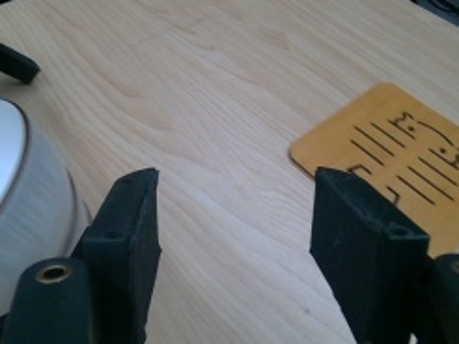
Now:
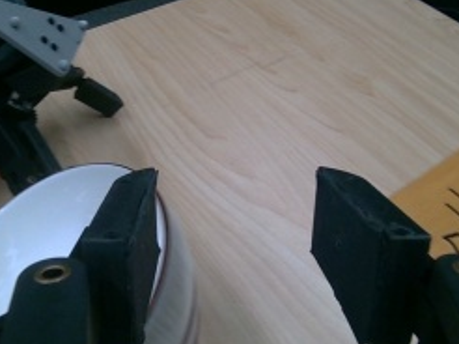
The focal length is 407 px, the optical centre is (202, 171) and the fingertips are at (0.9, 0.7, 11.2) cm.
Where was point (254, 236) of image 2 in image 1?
[170, 183]
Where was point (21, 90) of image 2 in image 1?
out of view
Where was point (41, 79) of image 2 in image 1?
out of view
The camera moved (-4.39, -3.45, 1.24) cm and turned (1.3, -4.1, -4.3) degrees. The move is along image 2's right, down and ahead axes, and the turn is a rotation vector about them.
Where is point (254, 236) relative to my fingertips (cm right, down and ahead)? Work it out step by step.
Same point in image 1: (170, 183)
Lens distortion: small
Without the rotation = (170, 183) rotated by (-1.3, 4.1, 4.3) degrees = (198, 191)
Parallax in x = 198 - 254 = -56 px
Pixels from centre = 198 - 202 = -4 px
Depth = (focal length · move right - pixels from centre · move ahead) / parallax = (407 · (-4.39) - (-4) · 1.24) / (-56) = (-1786.73 - (-4.96)) / (-56) = -1781.77 / (-56) = 31.8 cm
Right of the camera = (x - centre x) · depth / focal length = (254 - 202) · 31.8 / 407 = 4.1 cm
Down from the camera = (y - centre y) · depth / focal length = (236 - 171) · 31.8 / 407 = 5.1 cm
Offset = (right, down, depth) - fingertips = (4.1, 5.1, 31.8) - (0.9, 0.7, 11.2) = (3.2, 4.4, 20.6) cm
Is that point where the fingertips would close? no
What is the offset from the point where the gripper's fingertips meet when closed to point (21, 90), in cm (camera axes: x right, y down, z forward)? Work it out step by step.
Same point in image 1: out of view, so can't triangulate
Estimated depth ≈ 27.8 cm
Right of the camera ≈ -12.5 cm
Down from the camera ≈ -5.6 cm
Offset = (right, down, depth) - fingertips = (-12.5, -5.6, 27.8) - (0.9, 0.7, 11.2) = (-13.4, -6.3, 16.6) cm
Is that point where the fingertips would close? no
